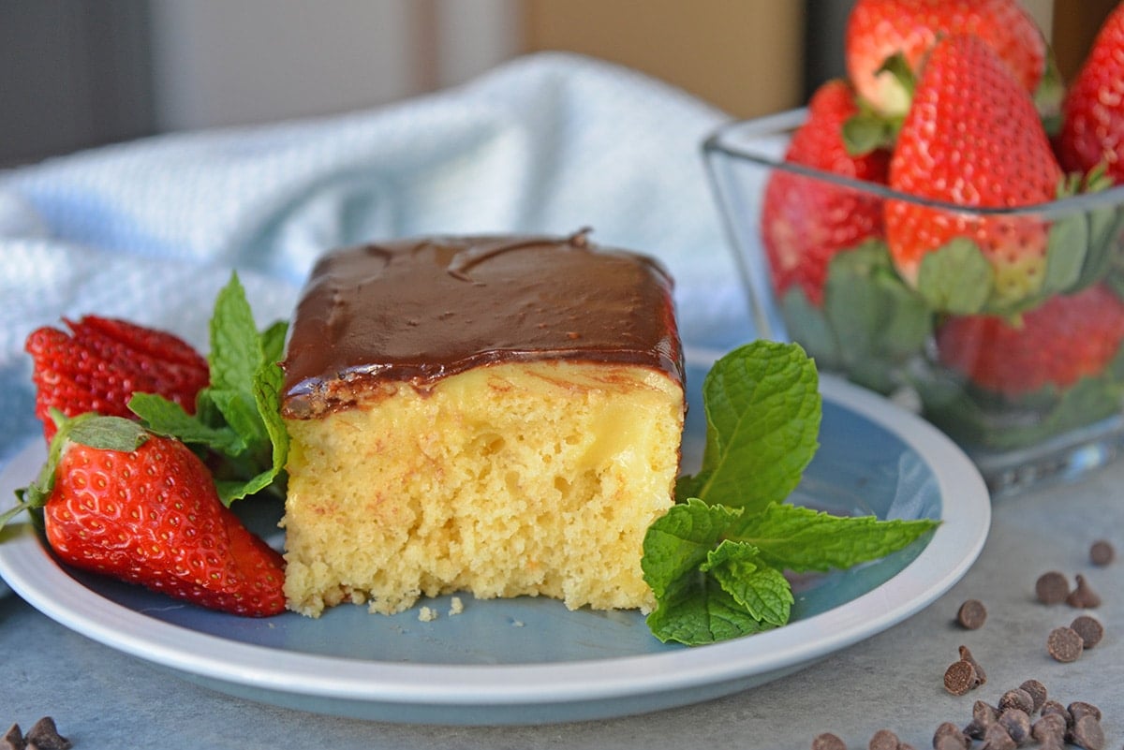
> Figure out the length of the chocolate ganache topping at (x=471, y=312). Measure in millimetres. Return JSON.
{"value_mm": 68}
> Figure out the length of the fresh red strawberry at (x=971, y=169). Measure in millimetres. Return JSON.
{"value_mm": 51}
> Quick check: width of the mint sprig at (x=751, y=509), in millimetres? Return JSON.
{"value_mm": 52}
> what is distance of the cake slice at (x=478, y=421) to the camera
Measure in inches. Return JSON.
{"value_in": 13.1}
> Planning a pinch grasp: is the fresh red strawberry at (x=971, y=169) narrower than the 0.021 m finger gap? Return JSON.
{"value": false}
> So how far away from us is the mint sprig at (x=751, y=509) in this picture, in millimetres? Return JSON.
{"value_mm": 343}
